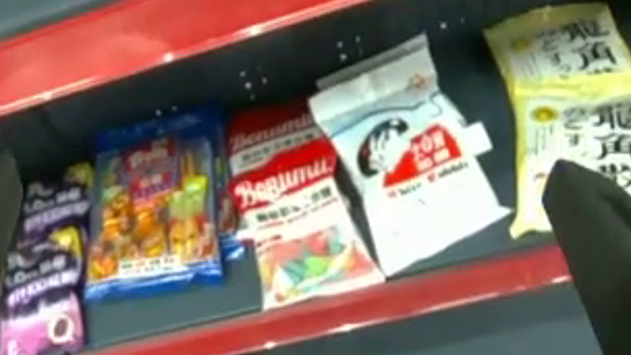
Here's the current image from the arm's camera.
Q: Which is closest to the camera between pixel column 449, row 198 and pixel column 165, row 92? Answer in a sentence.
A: Pixel column 449, row 198 is closest.
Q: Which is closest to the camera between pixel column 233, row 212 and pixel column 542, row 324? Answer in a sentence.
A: Pixel column 233, row 212 is closest.
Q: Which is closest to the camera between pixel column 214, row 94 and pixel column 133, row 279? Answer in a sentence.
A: Pixel column 133, row 279 is closest.
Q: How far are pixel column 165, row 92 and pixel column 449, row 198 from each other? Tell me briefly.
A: Roughly 36.1 cm.
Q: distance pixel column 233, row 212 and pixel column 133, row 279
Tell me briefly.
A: ~13.2 cm
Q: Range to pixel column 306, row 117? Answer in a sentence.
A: It's 80.7 cm away.
